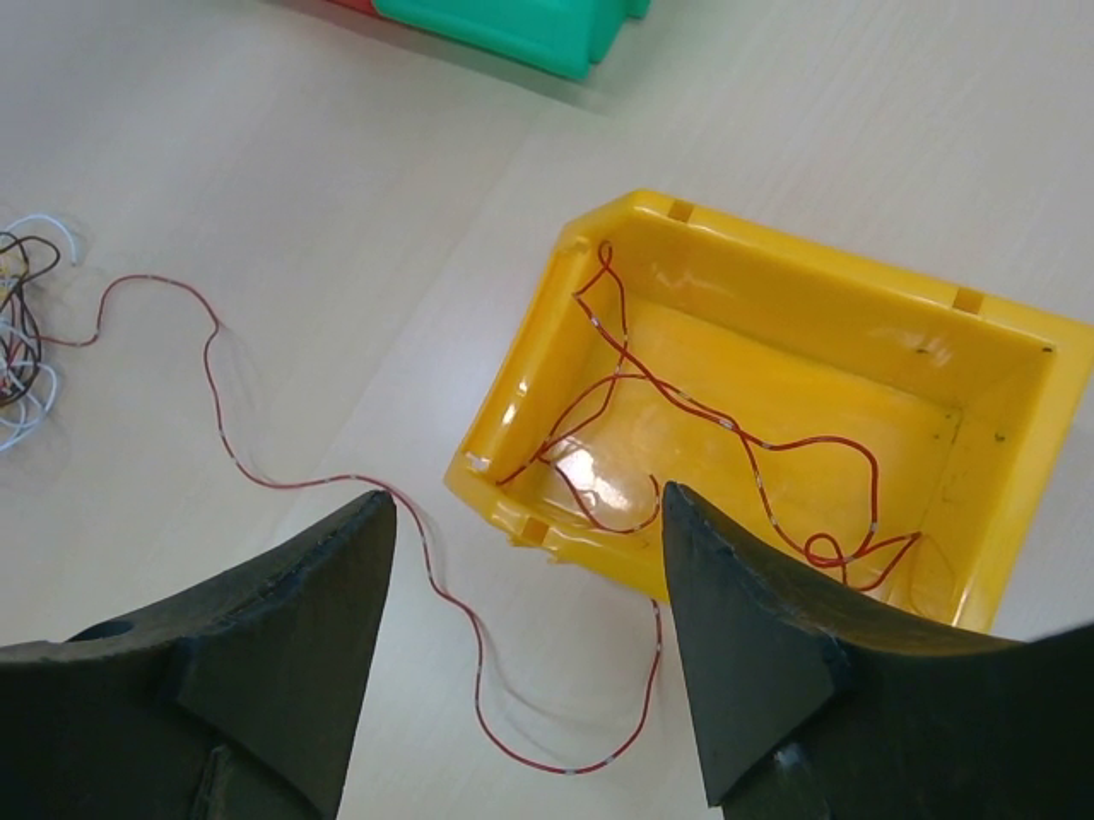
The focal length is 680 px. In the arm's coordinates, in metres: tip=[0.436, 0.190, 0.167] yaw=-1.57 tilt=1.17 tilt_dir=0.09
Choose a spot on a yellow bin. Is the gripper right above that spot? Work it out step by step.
Yellow bin: pixel (817, 345)
Spot straight below the gripper: (580, 532)
Offset right in the image: about 0.083 m
Offset up in the image: about 0.073 m
Image right, in the arm's axes = (cos(yaw), sin(yaw)) = (cos(-1.57), sin(-1.57)) = (0.001, -1.000)
Image up, in the arm's axes = (-sin(yaw), cos(yaw)) = (1.000, 0.001)
Move = offset right * image right + offset up * image up = 0.083 * (0.001, -1.000) + 0.073 * (1.000, 0.001) = (0.073, -0.083) m
Goal = tip + move = (0.436, 0.190) + (0.073, -0.083) = (0.509, 0.107) m
Length of the move = sqrt(0.073^2 + (-0.083)^2) = 0.111 m
Lined up (within 0.02 m)? 0.111 >= 0.02, so no
